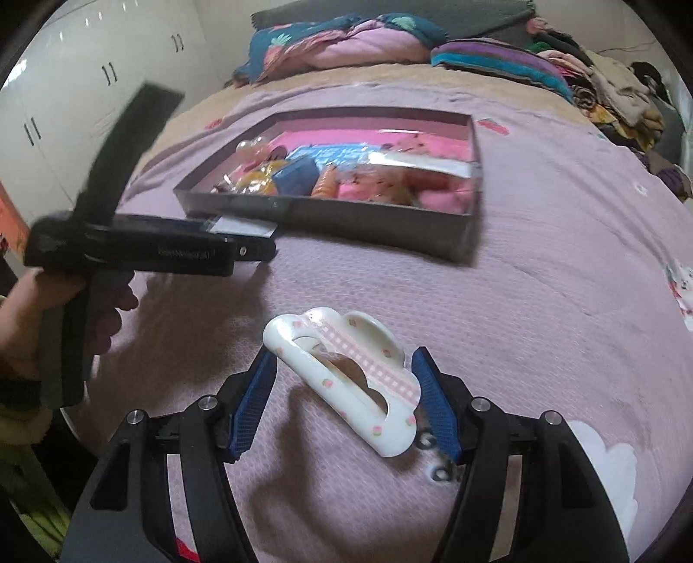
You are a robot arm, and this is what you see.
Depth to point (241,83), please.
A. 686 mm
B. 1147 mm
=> B. 1147 mm
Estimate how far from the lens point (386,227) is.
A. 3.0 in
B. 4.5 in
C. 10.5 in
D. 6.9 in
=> D. 6.9 in
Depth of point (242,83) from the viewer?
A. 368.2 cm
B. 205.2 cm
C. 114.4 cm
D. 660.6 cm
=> C. 114.4 cm
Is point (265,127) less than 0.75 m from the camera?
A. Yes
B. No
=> A. Yes
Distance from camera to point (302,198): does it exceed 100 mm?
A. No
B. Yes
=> B. Yes
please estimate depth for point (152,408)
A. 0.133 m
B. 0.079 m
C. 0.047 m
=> A. 0.133 m
